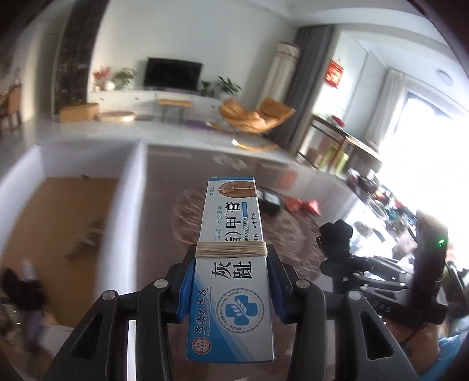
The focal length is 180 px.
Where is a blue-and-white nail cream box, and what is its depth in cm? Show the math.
Pixel: (232, 261)
Endpoints: (190, 270), (268, 270)
Span in the image = 268 - 190 = 78 px
True span ≈ 4.3 cm
Distance from the camera = focal length × true span / span in the image = 180 × 4.3 / 78 = 9.9 cm
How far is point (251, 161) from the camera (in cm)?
64.4
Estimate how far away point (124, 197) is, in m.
0.21
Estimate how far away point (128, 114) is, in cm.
206.1
